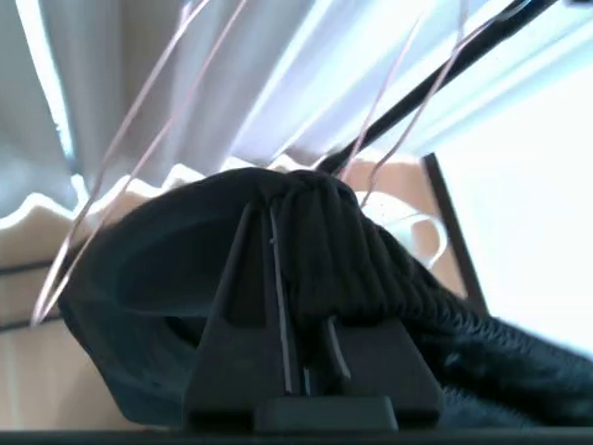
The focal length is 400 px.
**I want the depth gap: how far behind the point at [386, 42] is the point at [78, 383]?
[A] 23 cm
[B] 45 cm**
[A] 23 cm

**Say whether the point at [25, 265] sits closer to the lens than the point at [483, 275] does.
[A] Yes
[B] No**
[A] Yes

**How much more remote from the camera is the point at [57, 330] than the point at [350, 43]?
[A] 204 cm
[B] 25 cm
[C] 102 cm
[D] 51 cm**
[B] 25 cm

**What's the camera depth reading for the point at [441, 176]?
[A] 286 cm
[B] 180 cm
[C] 113 cm**
[B] 180 cm

**Taking depth into account, what's the distance between the point at [483, 275] and the point at [78, 383]?
[A] 524 cm
[B] 977 cm
[C] 281 cm
[D] 151 cm**
[D] 151 cm

**Distance of the point at [386, 42] relative to the point at [25, 265]?
[A] 112 cm
[B] 66 cm**
[A] 112 cm

